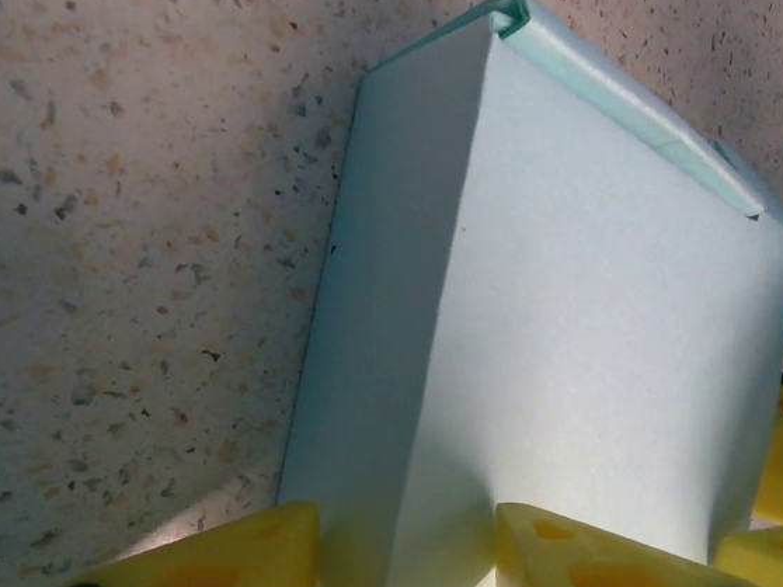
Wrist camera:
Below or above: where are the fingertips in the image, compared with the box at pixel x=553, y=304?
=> below
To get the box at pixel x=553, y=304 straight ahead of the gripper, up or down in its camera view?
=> up
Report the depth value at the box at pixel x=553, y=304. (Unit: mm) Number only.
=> 98
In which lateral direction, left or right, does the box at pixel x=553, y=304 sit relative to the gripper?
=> right
